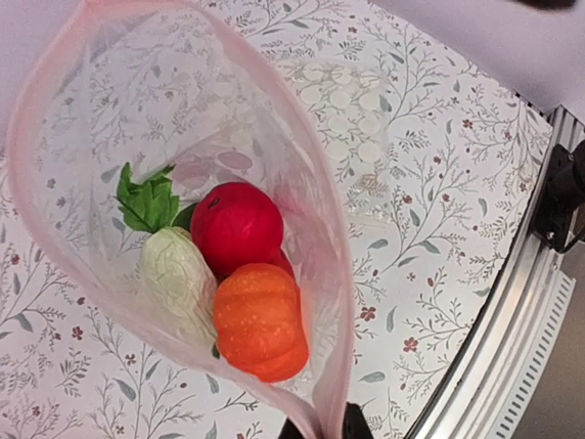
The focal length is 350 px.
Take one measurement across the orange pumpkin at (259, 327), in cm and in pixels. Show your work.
Actual size ≈ 7.8 cm
Edges: (249, 264), (268, 382)
Apparent size = √((268 − 249)² + (382 − 264)²) = 120 px
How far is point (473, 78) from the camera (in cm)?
52.2
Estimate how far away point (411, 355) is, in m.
0.379
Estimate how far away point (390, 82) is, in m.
0.490
